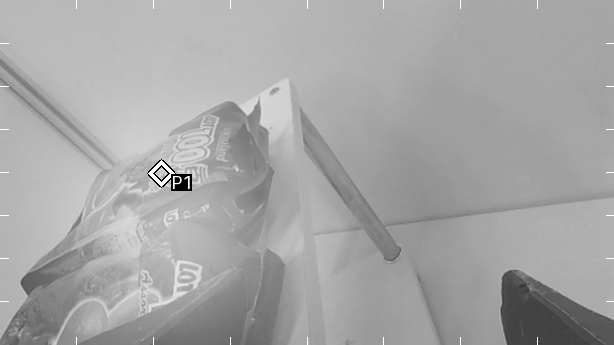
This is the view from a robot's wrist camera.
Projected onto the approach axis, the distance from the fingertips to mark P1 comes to 14.1 cm.
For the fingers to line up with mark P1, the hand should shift 13.8 cm to the left.
